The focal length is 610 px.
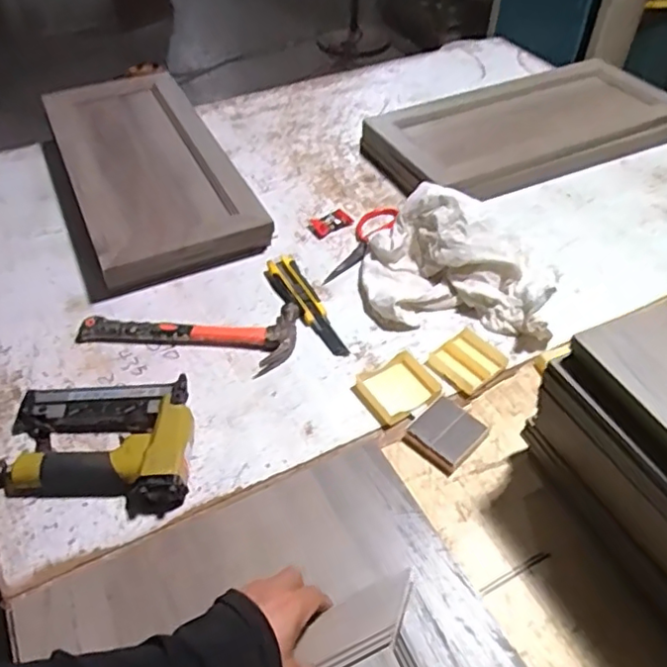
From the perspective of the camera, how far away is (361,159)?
3.387 ft

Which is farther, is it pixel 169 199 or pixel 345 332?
pixel 169 199

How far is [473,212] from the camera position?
0.812 m

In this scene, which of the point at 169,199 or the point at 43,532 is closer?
the point at 43,532

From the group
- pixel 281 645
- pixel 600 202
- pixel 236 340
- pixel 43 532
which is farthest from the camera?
pixel 600 202

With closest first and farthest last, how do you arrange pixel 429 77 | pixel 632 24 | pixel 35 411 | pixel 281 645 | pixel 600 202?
pixel 281 645 < pixel 35 411 < pixel 600 202 < pixel 429 77 < pixel 632 24

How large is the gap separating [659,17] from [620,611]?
233.0cm

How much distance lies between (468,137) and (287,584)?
0.769 meters

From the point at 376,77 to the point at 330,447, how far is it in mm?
877

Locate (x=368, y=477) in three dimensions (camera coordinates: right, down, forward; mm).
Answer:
(36, 147, 622)

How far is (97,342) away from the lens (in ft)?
2.439

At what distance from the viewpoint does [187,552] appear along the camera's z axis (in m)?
0.567

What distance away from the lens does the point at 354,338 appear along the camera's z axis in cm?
75.7

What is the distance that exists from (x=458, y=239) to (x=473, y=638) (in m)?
0.461

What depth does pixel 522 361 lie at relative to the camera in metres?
0.737

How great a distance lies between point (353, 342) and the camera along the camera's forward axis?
752 mm

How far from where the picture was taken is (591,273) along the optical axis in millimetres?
841

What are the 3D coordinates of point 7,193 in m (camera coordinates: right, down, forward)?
(-0.487, -0.209, 0.910)

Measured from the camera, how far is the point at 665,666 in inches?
19.84

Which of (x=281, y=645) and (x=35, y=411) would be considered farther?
(x=35, y=411)

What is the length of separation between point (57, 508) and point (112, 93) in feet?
2.418

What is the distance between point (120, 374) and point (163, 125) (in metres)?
0.480

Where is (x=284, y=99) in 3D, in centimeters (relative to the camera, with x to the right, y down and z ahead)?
(-9.4, -44.7, 116.5)
